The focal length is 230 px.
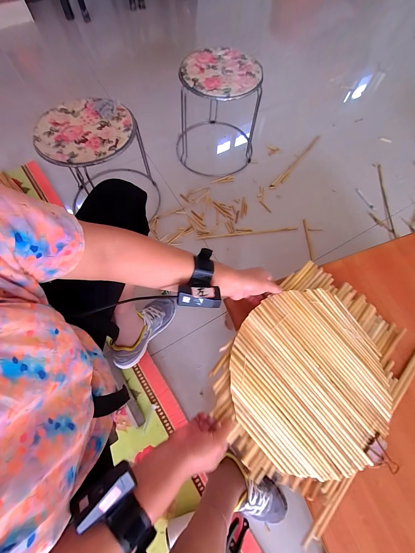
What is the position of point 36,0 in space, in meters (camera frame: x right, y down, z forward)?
(-1.194, -1.924, 1.592)

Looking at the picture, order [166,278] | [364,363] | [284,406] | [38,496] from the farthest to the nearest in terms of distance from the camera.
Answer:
[364,363], [284,406], [166,278], [38,496]

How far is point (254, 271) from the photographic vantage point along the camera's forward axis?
1.485 ft

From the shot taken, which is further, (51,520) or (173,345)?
(173,345)

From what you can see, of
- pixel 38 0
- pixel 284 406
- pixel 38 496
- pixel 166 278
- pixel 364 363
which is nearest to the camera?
pixel 38 496

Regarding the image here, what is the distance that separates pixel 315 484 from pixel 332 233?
32.93 inches

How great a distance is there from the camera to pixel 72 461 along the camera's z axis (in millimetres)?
266

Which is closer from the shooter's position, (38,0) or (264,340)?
(264,340)

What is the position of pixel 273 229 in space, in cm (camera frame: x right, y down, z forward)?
(26.9, -19.2, 94.5)

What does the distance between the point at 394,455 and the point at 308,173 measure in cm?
101.6

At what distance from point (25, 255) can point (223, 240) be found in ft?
2.455

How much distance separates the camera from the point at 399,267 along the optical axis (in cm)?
64.6

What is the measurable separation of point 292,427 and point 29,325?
45.4cm

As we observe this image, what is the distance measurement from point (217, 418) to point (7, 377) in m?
0.343

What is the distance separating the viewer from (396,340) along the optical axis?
53.9 centimetres

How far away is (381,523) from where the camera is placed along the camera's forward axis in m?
0.427

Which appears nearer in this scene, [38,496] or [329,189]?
[38,496]

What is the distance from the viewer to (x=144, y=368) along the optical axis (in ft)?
2.306

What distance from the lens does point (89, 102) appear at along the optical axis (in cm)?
70.3

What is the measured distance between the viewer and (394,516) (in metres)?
0.428

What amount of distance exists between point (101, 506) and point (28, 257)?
0.291 meters

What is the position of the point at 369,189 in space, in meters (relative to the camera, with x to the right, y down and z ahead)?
(0.729, -0.396, 1.056)

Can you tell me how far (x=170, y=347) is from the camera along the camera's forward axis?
753mm
